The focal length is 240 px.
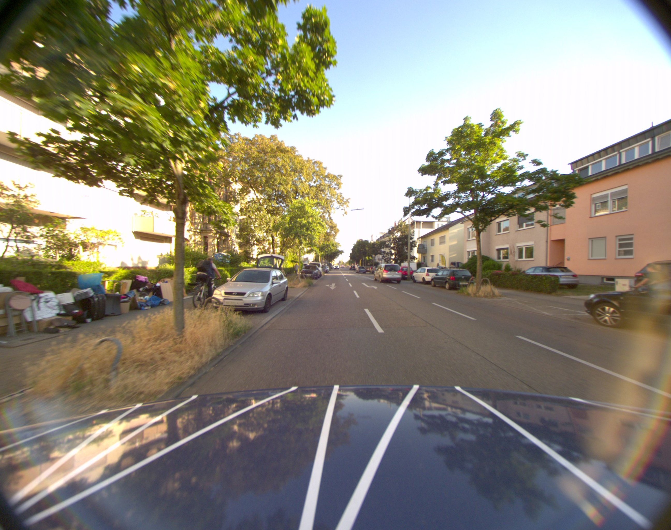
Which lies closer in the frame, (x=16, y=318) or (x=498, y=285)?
(x=16, y=318)

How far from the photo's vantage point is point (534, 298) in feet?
38.3

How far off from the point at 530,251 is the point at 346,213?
20.3 m

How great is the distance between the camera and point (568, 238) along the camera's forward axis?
18.8 m

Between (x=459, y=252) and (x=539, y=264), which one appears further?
(x=459, y=252)

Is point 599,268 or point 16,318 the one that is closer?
point 16,318

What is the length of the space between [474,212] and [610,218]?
458 inches

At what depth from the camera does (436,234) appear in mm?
44578

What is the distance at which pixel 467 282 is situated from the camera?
48.6 feet

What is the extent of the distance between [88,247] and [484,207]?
56.1 feet

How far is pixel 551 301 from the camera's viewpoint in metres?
10.6

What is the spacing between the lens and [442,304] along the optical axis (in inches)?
393

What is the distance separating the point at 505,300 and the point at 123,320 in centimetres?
1500

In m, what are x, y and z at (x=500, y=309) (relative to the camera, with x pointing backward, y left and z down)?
(-9.26, -6.42, 1.62)

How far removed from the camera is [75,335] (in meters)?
5.24

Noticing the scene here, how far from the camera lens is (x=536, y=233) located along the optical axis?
22.0 metres

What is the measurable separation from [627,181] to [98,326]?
88.8 feet

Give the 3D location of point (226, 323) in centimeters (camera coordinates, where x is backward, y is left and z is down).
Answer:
(-533, 250, 127)

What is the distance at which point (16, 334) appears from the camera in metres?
4.77

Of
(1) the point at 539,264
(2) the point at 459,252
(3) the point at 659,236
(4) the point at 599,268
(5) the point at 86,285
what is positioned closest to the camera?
(5) the point at 86,285

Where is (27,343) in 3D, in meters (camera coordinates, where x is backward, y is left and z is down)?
(-4.75, 6.24, 1.52)

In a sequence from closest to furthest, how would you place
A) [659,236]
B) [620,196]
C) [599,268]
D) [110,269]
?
[110,269], [659,236], [620,196], [599,268]

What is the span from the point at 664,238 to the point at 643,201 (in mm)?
2503
